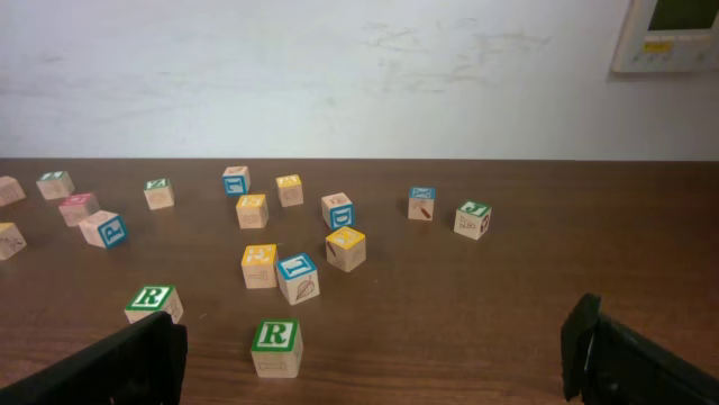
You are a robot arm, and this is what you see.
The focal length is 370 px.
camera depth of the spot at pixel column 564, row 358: 3.6 inches
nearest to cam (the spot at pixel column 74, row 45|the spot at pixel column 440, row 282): the spot at pixel column 440, row 282
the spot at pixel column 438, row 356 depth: 11.3 inches
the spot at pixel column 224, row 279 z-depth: 14.5 inches
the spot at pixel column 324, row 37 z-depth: 21.4 inches
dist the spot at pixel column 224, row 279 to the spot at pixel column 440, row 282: 8.6 inches
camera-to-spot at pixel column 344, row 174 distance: 22.9 inches
